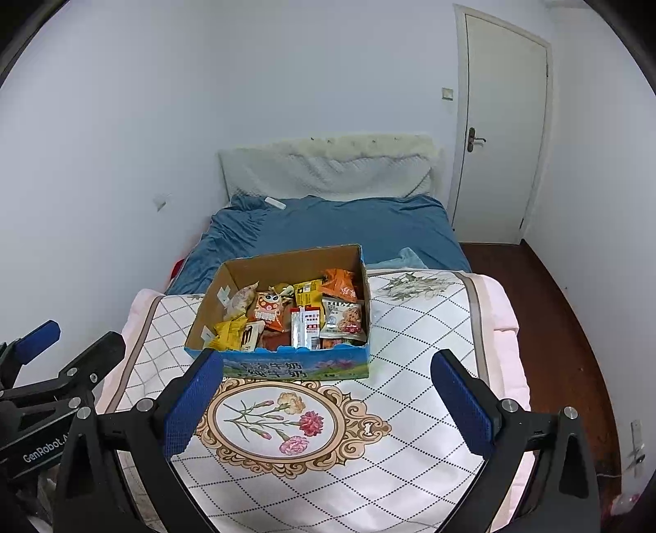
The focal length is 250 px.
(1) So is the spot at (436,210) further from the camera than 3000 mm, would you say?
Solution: No
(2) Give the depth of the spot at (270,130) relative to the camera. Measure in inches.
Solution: 57.3
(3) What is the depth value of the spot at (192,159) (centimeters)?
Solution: 124.2
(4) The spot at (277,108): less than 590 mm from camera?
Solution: No
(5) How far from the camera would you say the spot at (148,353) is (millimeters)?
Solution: 490
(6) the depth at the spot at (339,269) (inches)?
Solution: 22.0
